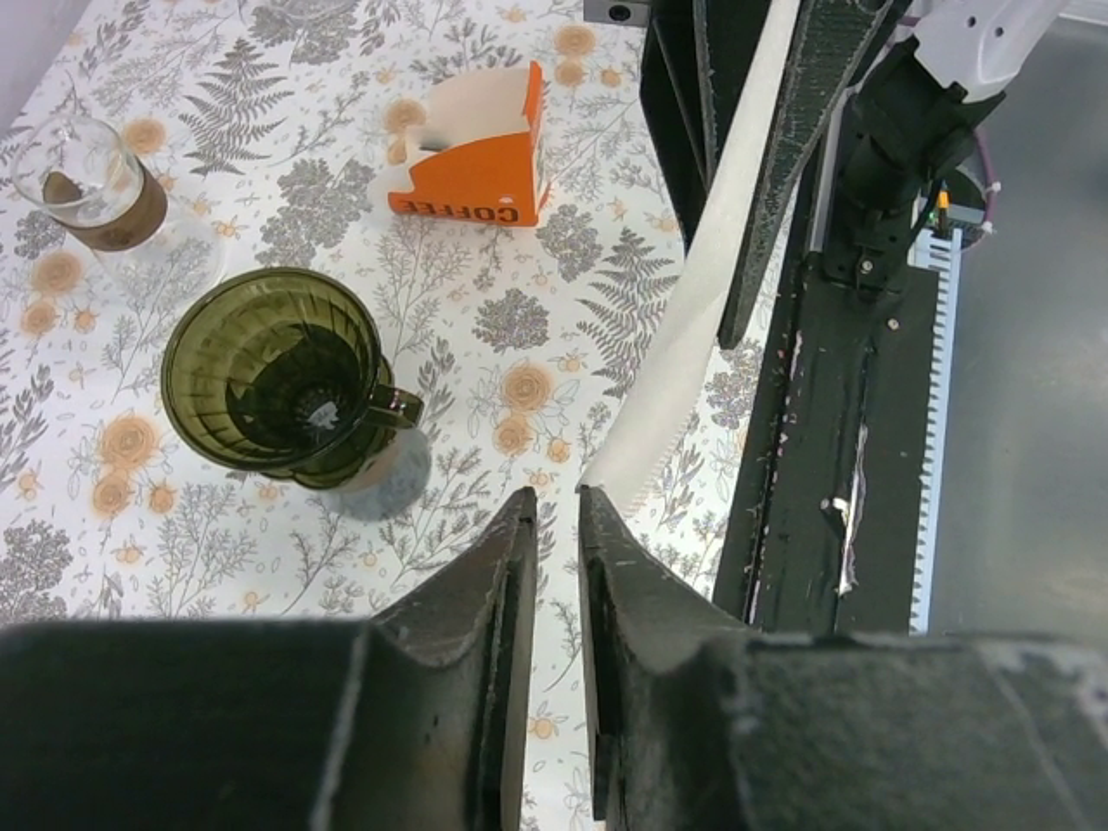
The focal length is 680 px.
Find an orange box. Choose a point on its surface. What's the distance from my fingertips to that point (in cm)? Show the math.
Where the fingertips would meet: at (555, 507), depth ≈ 14.9 cm
Orange box: at (475, 156), depth ≈ 48.8 cm
Ahead = object depth − fingertip depth = 48.8 − 14.9 = 33.9 cm
Right of the fingertips ≈ -6.2 cm
Down from the fingertips ≈ -20.8 cm
Total distance = √(ahead² + right² + down²) = √(33.9² + (-6.2)² + (-20.8)²) = 40.3 cm
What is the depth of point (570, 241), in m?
0.587
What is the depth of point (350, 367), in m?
0.376
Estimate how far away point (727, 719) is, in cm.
3.4
